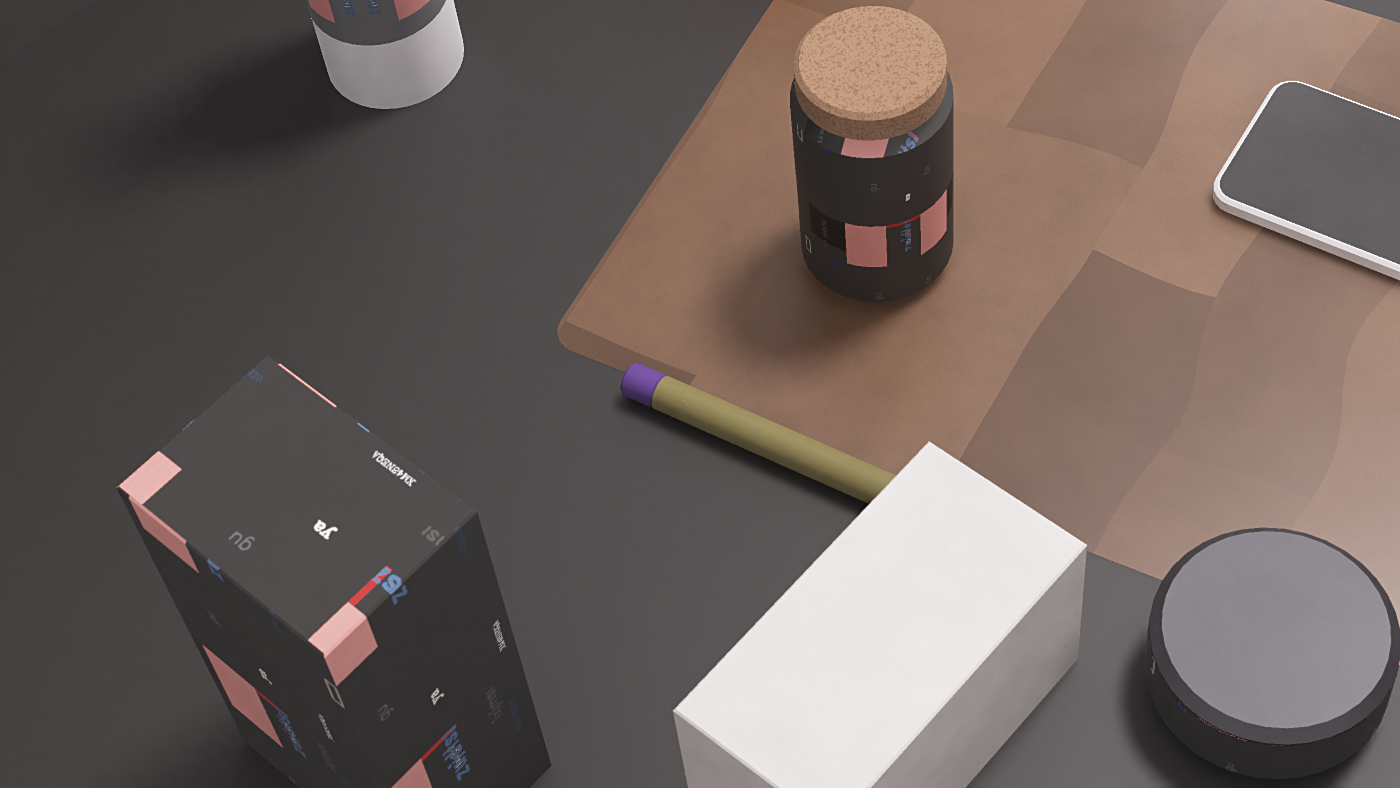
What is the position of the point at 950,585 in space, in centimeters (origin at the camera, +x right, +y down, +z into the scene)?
(8.3, 6.3, 83.6)

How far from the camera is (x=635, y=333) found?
1005 mm

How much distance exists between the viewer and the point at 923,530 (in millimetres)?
849

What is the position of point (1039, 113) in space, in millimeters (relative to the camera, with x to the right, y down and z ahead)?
(141, -116, 1052)

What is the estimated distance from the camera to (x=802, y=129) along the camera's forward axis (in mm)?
935

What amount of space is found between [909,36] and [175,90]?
0.349 meters

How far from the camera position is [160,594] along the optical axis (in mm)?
955

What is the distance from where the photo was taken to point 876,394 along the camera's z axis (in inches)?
38.54

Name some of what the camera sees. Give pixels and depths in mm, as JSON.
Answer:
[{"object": "box", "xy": [336, 596], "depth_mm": 746}, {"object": "jar", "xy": [874, 152], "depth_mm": 924}]

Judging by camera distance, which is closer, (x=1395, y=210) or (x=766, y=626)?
(x=766, y=626)

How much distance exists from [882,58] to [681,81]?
0.171 meters

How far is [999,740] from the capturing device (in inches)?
34.78

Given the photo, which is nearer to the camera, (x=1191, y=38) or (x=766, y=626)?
(x=766, y=626)

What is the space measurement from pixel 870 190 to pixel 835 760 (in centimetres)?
23.6

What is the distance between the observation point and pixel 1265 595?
87.6cm

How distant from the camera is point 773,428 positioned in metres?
0.958

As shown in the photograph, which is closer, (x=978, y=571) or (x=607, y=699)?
(x=978, y=571)

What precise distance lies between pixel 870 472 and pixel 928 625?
12.4 cm
